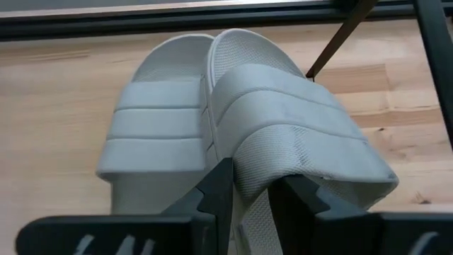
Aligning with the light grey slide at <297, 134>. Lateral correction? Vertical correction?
Right 1.6 cm, up 2.1 cm
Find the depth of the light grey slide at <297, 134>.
Approximately 9.3 cm
